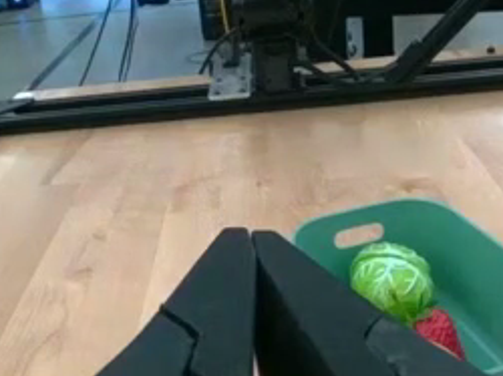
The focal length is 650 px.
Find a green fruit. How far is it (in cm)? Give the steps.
Pixel: (389, 282)
Edge pixels: (361, 260), (427, 307)
Size in the image = sqrt((427 - 361)**2 + (307 - 260)**2) = 81 px
True size ~ 4.5 cm
Distance from the camera = focal length * true size / size in the image = 650 * 4.5 / 81 = 36.1 cm
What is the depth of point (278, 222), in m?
0.534
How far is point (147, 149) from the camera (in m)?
0.713
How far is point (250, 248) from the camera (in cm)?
9.8
